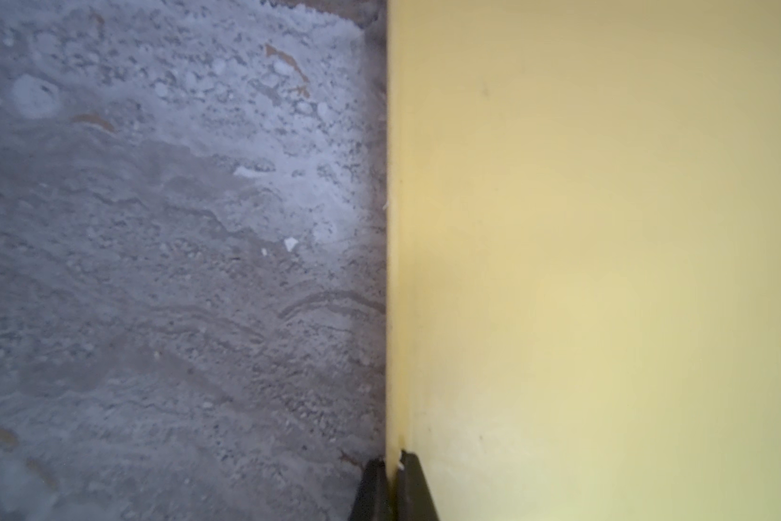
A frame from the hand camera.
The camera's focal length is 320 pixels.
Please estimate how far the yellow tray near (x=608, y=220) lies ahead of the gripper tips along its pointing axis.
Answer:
Approx. 31 mm.
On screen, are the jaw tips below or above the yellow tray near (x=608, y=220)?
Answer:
Below.
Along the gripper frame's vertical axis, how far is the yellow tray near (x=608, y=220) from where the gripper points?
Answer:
Up by 62 mm.
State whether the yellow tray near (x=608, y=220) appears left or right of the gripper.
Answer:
right
